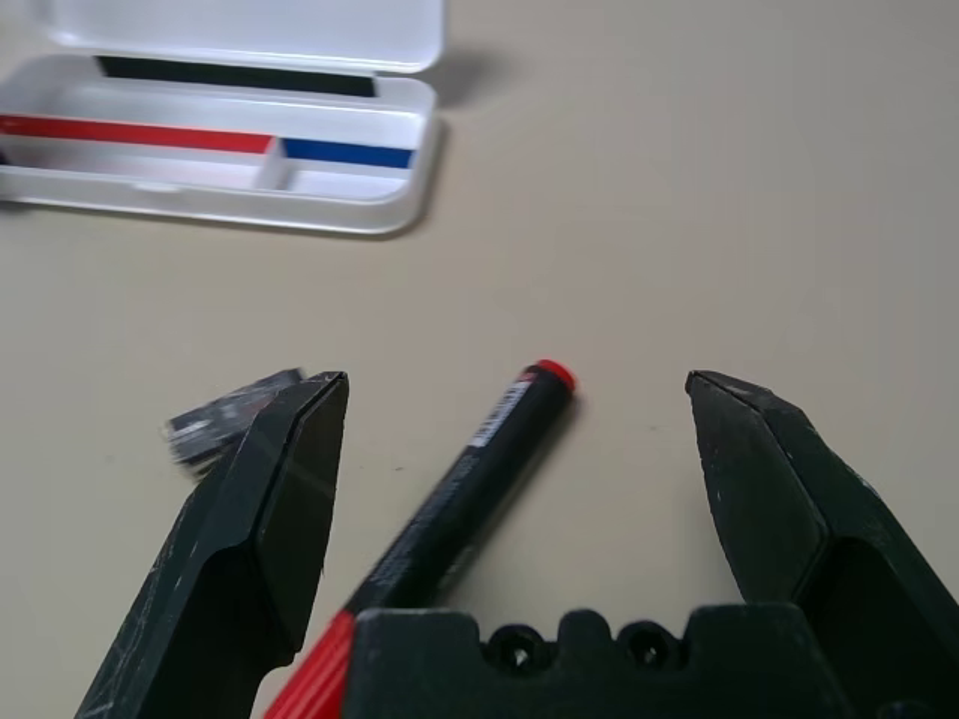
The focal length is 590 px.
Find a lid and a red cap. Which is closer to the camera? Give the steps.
Lid: at (361, 36), depth ≈ 26.7 cm
Red cap: at (555, 367), depth ≈ 18.2 cm
Compare the depths: 18.2 < 26.7
Closer: red cap
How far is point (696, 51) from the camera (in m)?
0.298
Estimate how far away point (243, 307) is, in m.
0.207
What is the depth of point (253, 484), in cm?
8.3
